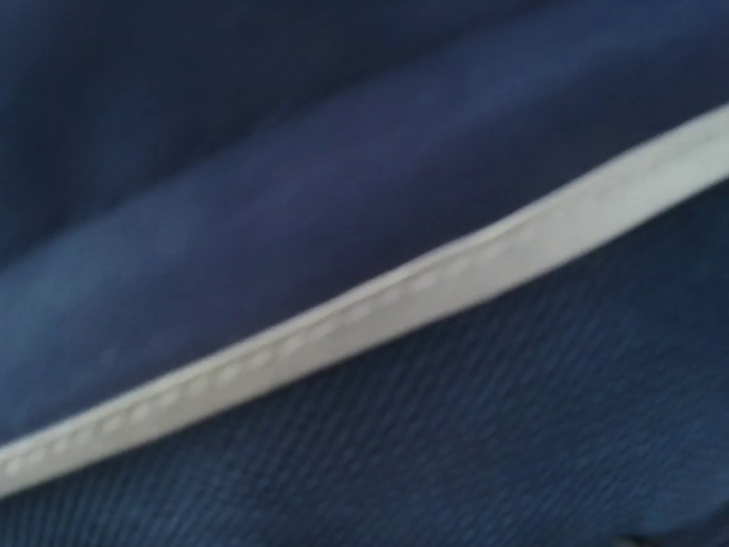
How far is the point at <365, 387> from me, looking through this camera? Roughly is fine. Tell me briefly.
9 centimeters or so.
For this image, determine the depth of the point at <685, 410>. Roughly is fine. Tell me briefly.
Roughly 9 centimeters from the viewpoint.
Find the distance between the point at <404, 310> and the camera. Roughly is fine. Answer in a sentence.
I'd estimate 8 centimeters.
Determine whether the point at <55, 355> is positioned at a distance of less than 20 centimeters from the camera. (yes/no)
Yes
